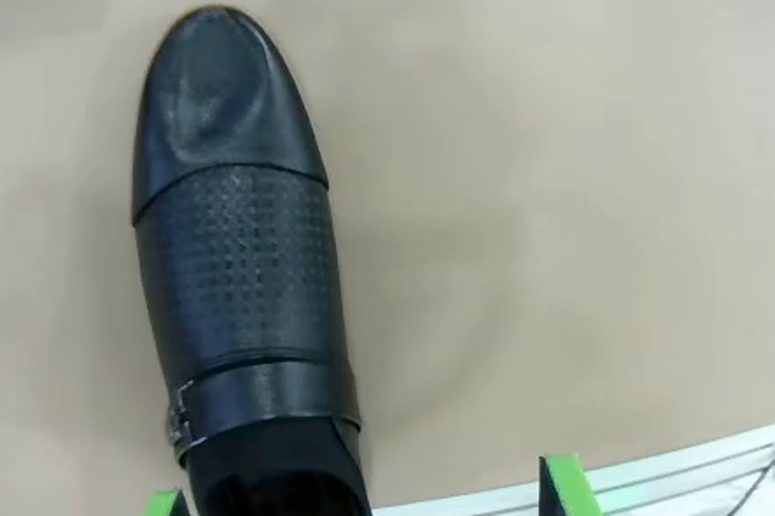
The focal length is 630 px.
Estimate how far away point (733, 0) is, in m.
0.27
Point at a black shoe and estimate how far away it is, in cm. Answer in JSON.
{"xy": [233, 219], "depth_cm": 23.0}
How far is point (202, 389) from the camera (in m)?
0.23
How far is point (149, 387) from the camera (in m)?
0.31
